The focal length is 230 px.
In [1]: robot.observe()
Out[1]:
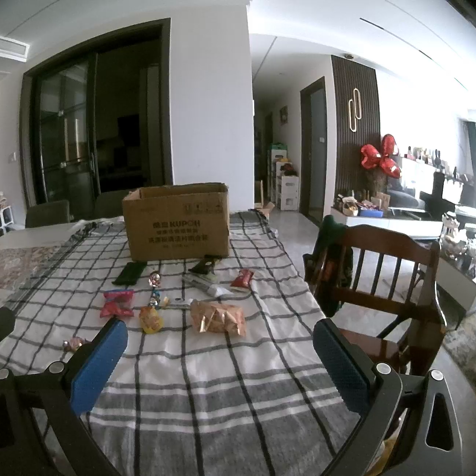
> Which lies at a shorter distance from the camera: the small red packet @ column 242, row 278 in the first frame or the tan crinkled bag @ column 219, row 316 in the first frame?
tan crinkled bag
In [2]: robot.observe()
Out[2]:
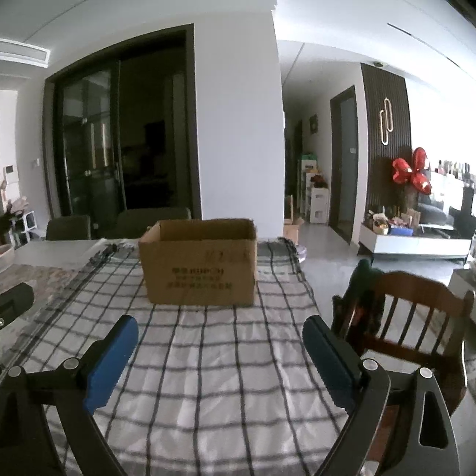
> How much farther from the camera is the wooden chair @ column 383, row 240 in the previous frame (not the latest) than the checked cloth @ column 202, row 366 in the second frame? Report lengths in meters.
0.149
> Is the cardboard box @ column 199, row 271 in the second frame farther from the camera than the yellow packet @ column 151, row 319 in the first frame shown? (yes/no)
yes
